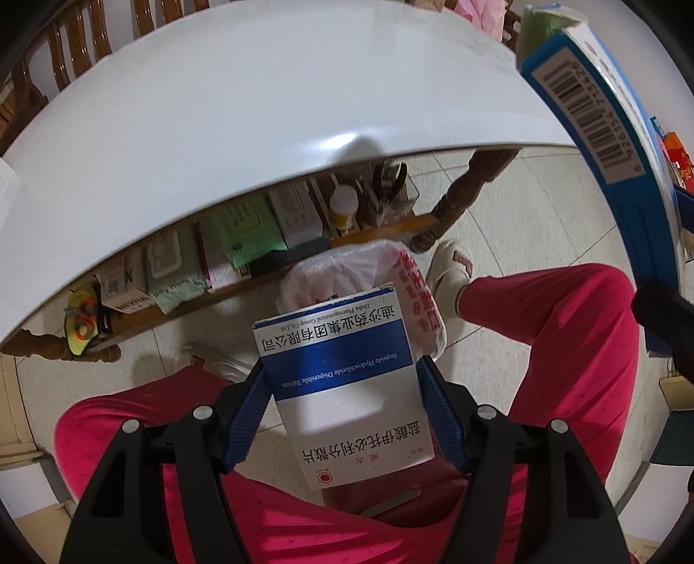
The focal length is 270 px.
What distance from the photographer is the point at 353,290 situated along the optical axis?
539 mm

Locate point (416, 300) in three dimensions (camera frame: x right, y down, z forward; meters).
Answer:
(0.128, 0.015, 0.463)

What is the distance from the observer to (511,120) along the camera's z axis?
0.163 m

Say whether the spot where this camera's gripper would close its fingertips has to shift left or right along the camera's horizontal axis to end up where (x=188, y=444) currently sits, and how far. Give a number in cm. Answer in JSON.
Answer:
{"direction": "left", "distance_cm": 4.4}

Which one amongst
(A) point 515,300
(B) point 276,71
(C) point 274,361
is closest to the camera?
(C) point 274,361

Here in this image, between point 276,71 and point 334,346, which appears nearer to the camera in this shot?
point 334,346

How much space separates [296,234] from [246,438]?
0.370m

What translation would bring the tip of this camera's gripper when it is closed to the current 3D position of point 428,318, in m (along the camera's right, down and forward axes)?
(0.146, 0.012, 0.315)

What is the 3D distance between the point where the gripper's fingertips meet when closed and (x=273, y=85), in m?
0.189

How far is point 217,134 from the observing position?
129 mm

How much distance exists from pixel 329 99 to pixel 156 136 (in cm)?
12.2

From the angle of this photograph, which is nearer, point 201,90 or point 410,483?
point 201,90

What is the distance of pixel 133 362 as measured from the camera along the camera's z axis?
540mm

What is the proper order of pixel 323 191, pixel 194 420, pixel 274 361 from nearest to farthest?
pixel 194 420, pixel 274 361, pixel 323 191

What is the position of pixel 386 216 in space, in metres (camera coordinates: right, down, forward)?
(0.077, -0.140, 0.478)

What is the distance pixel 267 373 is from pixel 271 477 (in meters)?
0.618

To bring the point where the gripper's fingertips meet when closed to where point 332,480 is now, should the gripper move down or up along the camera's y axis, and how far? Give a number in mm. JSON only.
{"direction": "down", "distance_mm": 50}

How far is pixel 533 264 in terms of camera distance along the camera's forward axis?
2.392 ft

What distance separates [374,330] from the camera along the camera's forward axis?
10.3 cm

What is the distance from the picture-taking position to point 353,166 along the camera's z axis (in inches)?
5.65

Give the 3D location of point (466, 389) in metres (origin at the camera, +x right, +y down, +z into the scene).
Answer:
(0.044, 0.036, 0.085)

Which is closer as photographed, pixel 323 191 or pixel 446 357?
pixel 323 191

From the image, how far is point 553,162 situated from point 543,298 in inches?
45.11

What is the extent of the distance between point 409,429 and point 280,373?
2.34 inches

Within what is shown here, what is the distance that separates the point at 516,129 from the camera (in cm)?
16.2

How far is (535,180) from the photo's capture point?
2.730 ft

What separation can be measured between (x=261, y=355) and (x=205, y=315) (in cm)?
58.5
